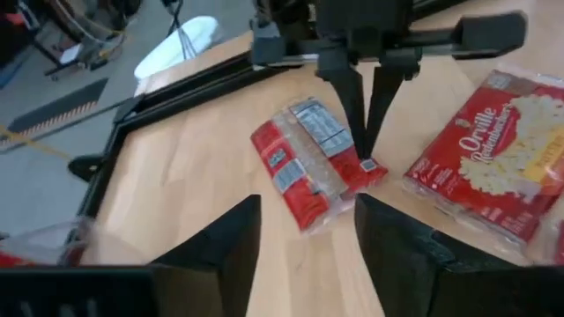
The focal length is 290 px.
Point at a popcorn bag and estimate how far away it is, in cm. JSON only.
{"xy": [302, 141], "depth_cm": 34.1}
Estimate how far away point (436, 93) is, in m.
0.32
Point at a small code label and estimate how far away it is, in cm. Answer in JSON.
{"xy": [291, 173], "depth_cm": 32.1}
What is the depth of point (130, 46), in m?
3.33
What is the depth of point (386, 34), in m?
0.20
